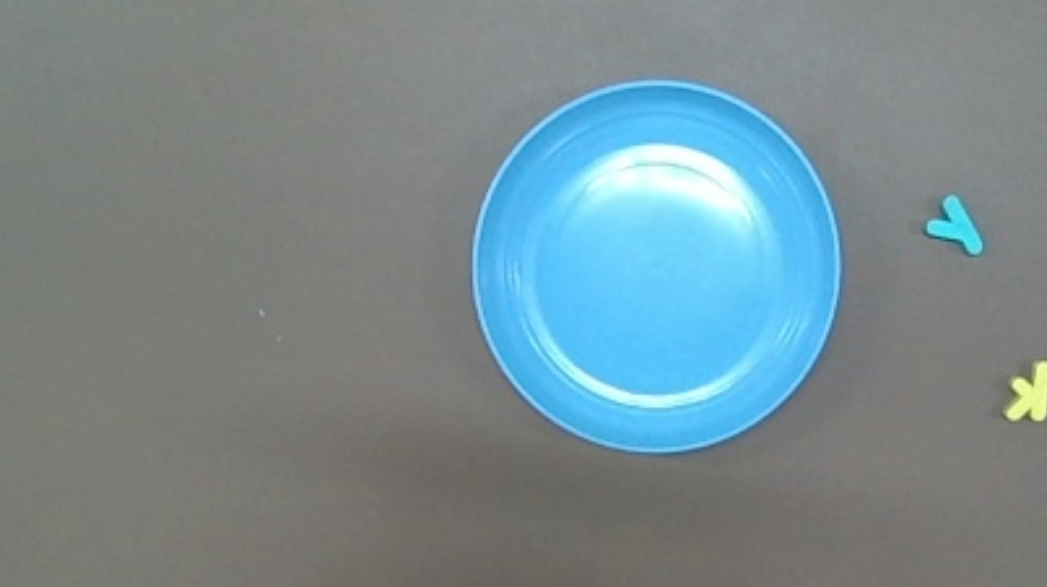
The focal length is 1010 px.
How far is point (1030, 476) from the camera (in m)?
0.574
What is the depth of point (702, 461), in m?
0.585
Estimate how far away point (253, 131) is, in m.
0.564
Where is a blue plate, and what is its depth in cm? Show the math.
Pixel: (653, 250)
Endpoints: (655, 81), (655, 450)
Apparent size = 450 - 81 = 369 px
Real size ≈ 19.8 cm
Depth = focal length * real size / apparent size = 1010 * 19.8 / 369 = 54.2 cm
